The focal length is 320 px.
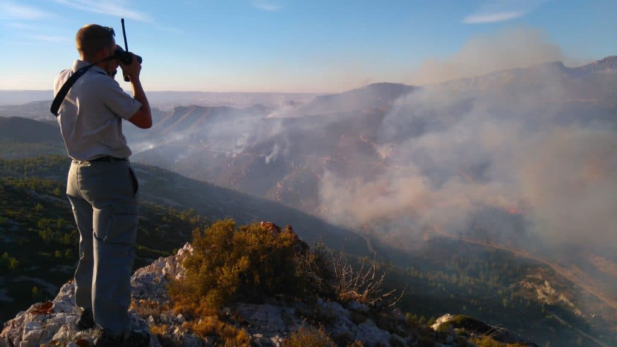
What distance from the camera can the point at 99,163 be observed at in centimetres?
326

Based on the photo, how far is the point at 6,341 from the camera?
4410 mm

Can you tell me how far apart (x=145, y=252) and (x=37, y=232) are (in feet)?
22.2

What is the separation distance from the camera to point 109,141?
10.6 feet

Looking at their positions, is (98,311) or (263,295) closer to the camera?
(98,311)

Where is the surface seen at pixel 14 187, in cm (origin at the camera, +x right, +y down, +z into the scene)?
(-2988, 144, 3238)

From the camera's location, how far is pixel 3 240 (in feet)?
55.2

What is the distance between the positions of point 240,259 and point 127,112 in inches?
167

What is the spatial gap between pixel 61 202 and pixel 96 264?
39.3m

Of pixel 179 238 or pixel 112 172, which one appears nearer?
pixel 112 172

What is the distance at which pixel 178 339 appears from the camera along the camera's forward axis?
16.1 feet

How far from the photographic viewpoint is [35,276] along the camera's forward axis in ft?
41.9

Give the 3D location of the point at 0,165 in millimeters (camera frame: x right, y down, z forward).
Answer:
(-58411, -1545, 60438)

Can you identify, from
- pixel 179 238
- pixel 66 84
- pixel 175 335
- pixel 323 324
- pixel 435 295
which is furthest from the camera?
pixel 435 295

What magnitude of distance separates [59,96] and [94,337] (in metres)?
2.74

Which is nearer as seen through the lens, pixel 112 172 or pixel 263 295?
pixel 112 172

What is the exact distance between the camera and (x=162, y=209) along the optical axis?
2324 inches

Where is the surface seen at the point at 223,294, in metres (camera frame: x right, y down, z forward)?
(-1.68, 2.41, 6.32)

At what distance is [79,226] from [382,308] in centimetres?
754

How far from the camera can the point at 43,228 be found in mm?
21109

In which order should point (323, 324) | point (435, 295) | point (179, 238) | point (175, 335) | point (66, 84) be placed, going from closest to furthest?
point (66, 84) → point (175, 335) → point (323, 324) → point (179, 238) → point (435, 295)

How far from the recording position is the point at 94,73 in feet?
10.1

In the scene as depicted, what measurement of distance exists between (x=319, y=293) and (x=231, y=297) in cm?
238
